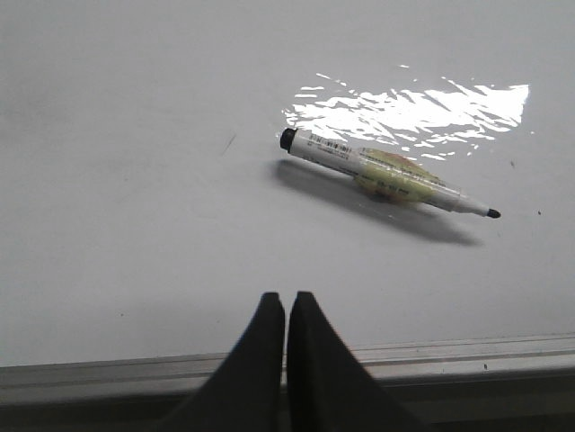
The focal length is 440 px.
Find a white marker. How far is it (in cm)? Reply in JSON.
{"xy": [386, 173], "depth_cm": 25.1}
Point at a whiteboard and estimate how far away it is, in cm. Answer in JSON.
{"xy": [135, 198], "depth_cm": 26.8}
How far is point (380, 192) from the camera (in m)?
0.261
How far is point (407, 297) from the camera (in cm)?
25.3
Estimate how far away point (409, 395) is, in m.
0.240
